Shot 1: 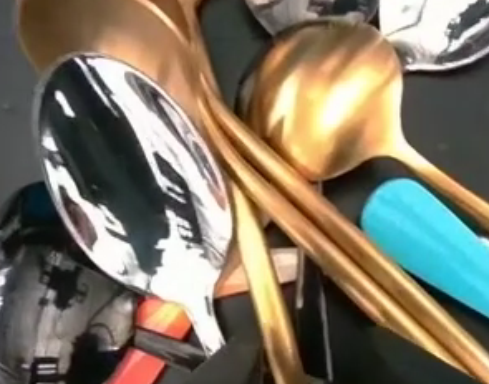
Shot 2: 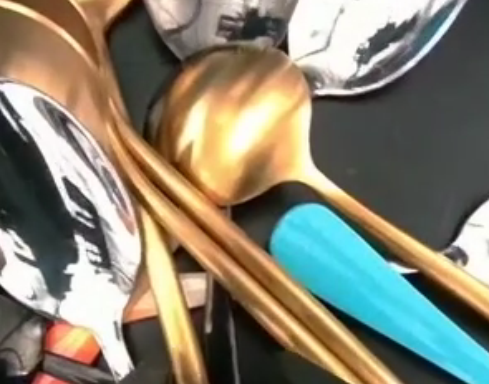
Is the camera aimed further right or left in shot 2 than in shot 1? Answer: Right
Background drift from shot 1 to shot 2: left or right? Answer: Left
